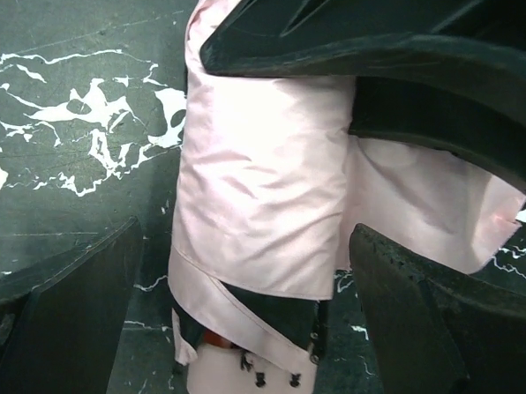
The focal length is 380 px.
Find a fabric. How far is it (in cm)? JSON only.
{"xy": [281, 182], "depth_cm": 12.7}
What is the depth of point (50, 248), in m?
0.16
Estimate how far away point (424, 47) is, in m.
0.08
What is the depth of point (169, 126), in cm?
17.6
